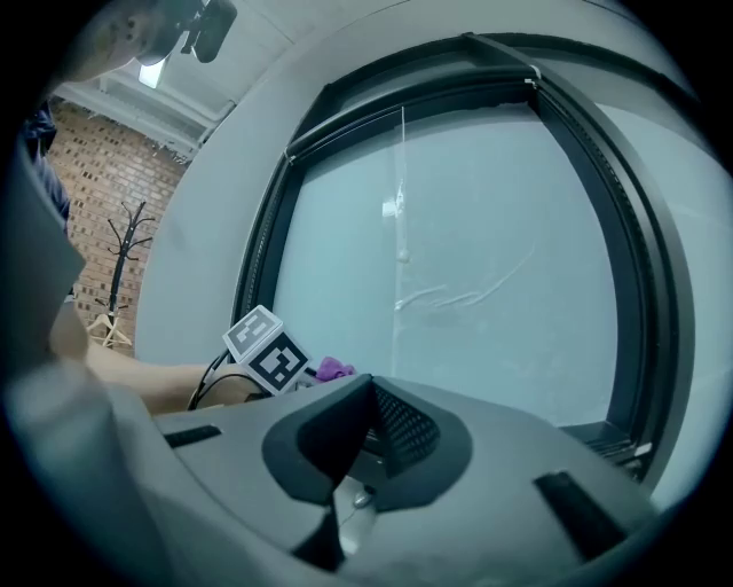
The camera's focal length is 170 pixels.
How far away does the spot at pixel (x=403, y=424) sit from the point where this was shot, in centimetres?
Around 7.1 cm.
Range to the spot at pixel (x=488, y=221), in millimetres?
It's roughly 254 mm from the lens.
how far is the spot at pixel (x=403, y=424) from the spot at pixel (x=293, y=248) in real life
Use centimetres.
Looks like 53.2 cm.
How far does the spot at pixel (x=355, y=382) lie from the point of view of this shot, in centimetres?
9.4 cm from the camera.
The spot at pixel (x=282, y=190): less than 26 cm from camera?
No.
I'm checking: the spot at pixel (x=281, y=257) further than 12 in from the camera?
Yes.
